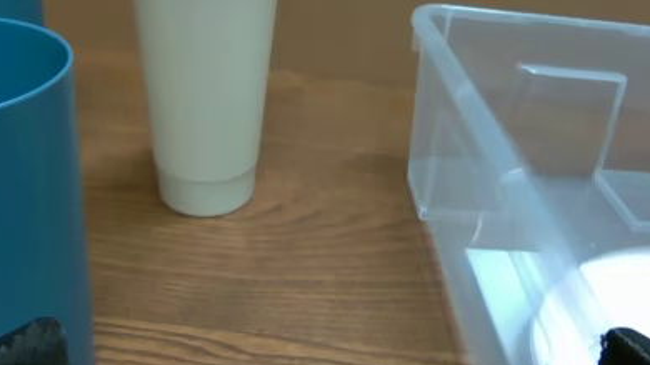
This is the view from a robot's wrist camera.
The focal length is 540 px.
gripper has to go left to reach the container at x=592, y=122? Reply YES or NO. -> NO
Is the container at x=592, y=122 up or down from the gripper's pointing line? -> down
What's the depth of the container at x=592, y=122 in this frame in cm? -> 44.1 centimeters
